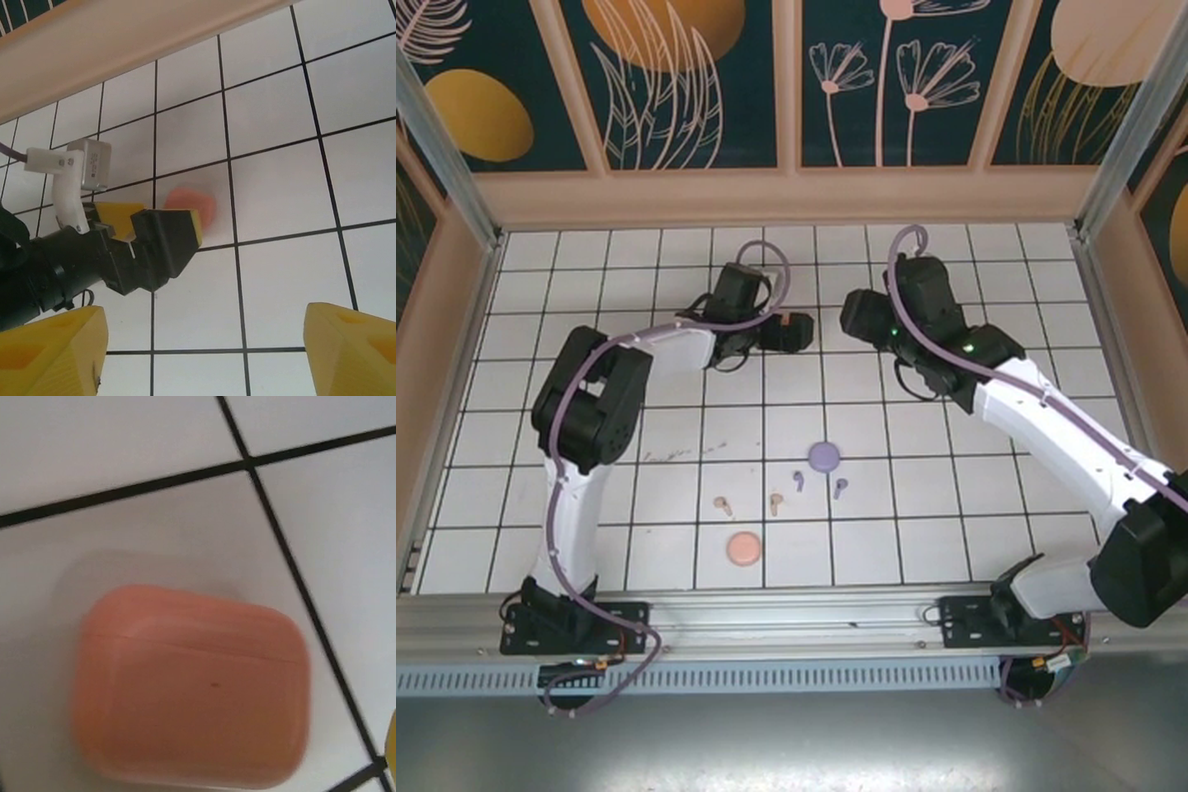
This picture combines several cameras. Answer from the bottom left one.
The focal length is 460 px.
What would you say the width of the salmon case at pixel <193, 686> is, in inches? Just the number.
2.3
